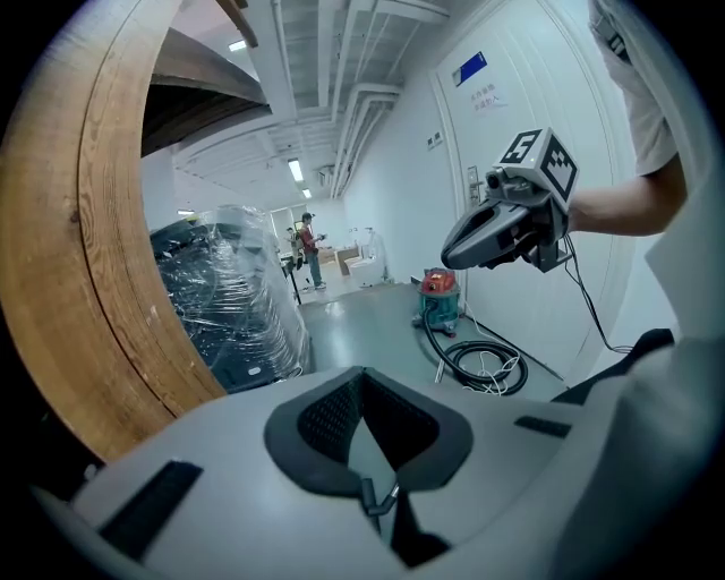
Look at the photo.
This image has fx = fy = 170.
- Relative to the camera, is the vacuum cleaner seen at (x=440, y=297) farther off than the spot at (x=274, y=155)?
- no
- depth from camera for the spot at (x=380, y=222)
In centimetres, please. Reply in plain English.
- In this image, the depth of the spot at (x=380, y=222) is roughly 306.7 cm.
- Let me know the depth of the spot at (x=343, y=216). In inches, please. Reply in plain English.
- The spot at (x=343, y=216) sits 198.8 in from the camera.
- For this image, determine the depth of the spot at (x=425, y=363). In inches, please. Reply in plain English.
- The distance from the camera to the spot at (x=425, y=363) is 40.0 in.
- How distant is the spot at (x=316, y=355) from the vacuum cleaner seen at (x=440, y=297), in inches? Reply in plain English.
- A string stretched from the vacuum cleaner seen at (x=440, y=297) to the spot at (x=316, y=355) would measure 40.7 in.
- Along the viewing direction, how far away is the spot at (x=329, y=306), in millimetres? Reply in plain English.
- The spot at (x=329, y=306) is at a depth of 2156 mm.
